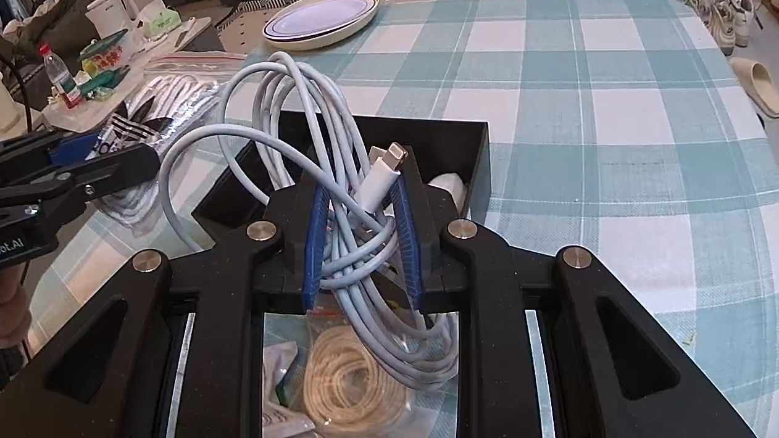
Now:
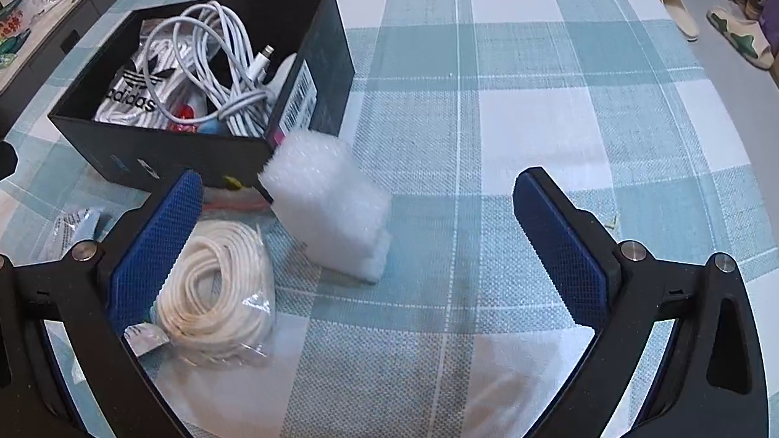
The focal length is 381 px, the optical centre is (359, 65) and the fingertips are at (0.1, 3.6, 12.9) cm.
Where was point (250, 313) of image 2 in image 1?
[392, 409]
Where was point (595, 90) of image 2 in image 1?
[695, 217]
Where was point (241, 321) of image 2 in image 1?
[382, 415]
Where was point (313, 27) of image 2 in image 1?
[475, 172]
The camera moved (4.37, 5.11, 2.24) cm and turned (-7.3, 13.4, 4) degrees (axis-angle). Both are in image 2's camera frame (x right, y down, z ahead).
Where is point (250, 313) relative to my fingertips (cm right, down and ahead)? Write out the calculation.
In image 1: (392, 409)
Lens distortion: too large to triangulate
Depth ≈ 13.9 cm
Right of the camera ≈ -4.9 cm
Down from the camera ≈ 11.1 cm
Offset = (right, down, depth) − fingertips = (-4.9, 11.1, 13.9) − (0.1, 3.6, 12.9) = (-5.0, 7.5, 1.0) cm
Between the fingers? no
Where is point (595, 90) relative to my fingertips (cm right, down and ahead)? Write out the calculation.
In image 1: (695, 217)
Lens distortion: too large to triangulate
Depth ≈ 21.5 cm
Right of the camera ≈ 15.6 cm
Down from the camera ≈ 1.6 cm
Offset = (right, down, depth) − fingertips = (15.6, 1.6, 21.5) − (0.1, 3.6, 12.9) = (15.5, -2.0, 8.6) cm
Between the fingers? no
